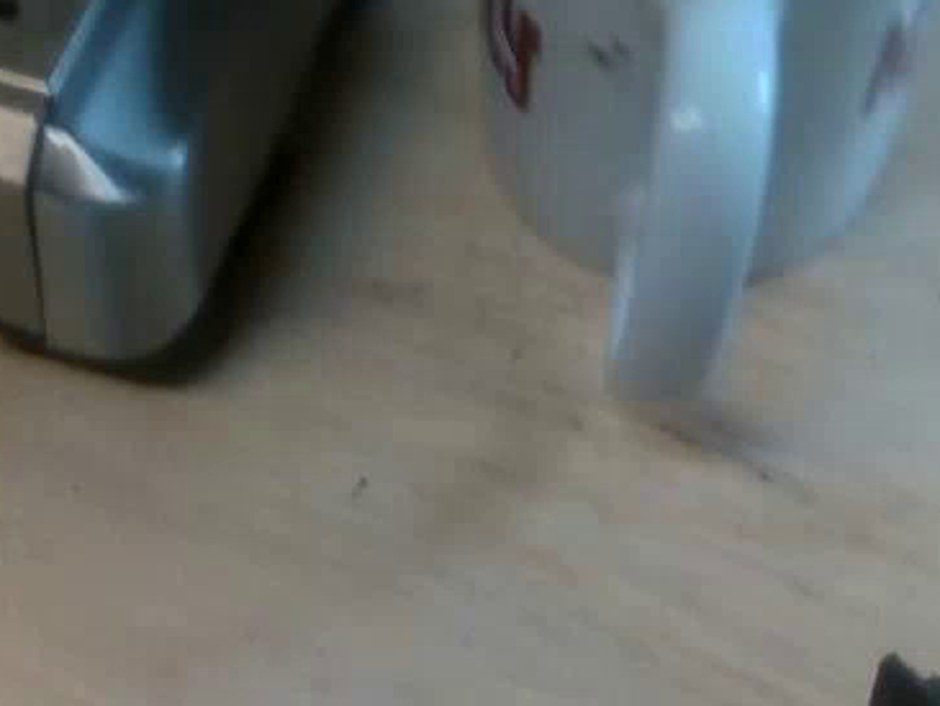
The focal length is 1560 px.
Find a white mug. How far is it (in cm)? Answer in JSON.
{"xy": [699, 26], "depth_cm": 22.7}
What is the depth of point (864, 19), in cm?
24.3
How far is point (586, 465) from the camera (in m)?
0.29
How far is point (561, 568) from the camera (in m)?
0.28
